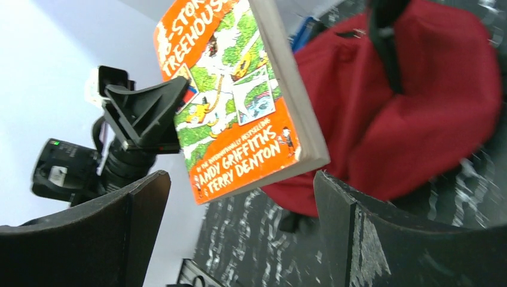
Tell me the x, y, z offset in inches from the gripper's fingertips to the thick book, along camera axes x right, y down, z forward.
0.3, -0.8, 2.2

